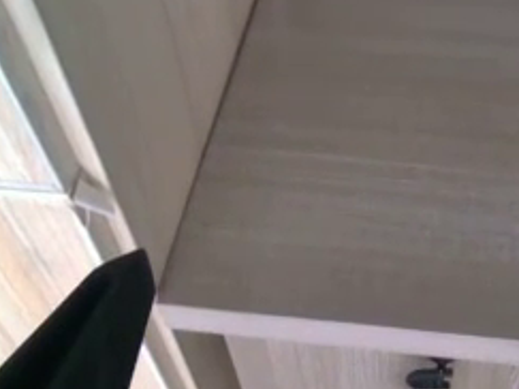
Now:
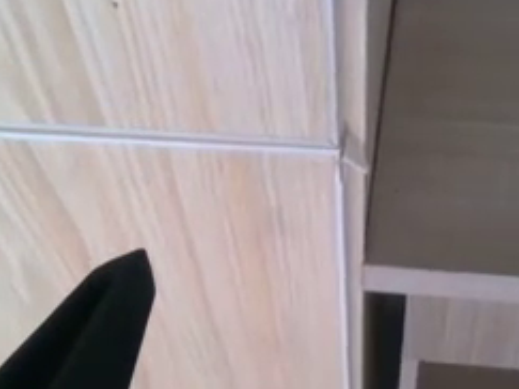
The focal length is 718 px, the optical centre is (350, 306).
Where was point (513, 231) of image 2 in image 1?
[318, 270]
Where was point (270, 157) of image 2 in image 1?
[1, 199]
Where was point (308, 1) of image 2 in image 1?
out of view
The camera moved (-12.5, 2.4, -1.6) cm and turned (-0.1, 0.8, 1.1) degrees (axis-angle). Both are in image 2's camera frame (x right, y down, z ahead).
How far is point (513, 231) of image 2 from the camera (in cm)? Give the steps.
Same point in image 1: (318, 270)
Lens distortion: small
Corrected for the turn = (318, 270) rotated by (0.1, -0.8, -1.1) degrees = (307, 269)
Parallax in x = 307 - 513 = -206 px
Pixels from centre = 307 - 350 = -43 px
Depth = (focal length × move right - pixels from centre × move ahead) / parallax = (718 × (-12.5) - (-43) × (-1.6)) / (-206) = (-8975 - 68.8) / (-206) = -9043.8 / (-206) = 43.9 cm
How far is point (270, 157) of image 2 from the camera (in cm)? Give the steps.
Same point in image 1: (1, 199)
Lens distortion: small
Corrected for the turn = (1, 199) rotated by (0.1, -0.8, -1.1) degrees = (-14, 204)
Parallax in x = -14 - 270 = -284 px
Pixels from centre = -14 - 350 = -364 px
Depth = (focal length × move right - pixels from centre × move ahead) / parallax = (718 × (-12.5) - (-364) × (-1.6)) / (-284) = (-8975 - 582.4) / (-284) = -9557.4 / (-284) = 33.7 cm
